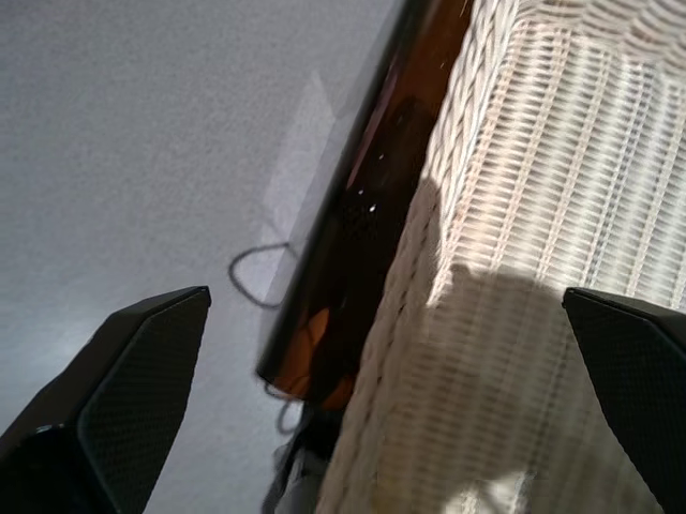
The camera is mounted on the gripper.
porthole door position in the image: can't see any porthole door
pixel of the dark brown board: (364, 213)
